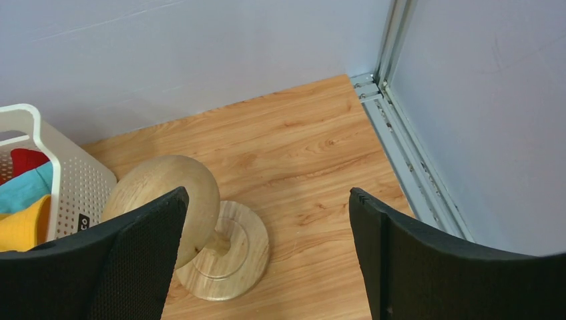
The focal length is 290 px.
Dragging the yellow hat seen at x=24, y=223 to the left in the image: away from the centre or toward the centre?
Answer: away from the centre
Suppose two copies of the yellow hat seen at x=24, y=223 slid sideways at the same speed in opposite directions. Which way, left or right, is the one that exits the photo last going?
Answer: right
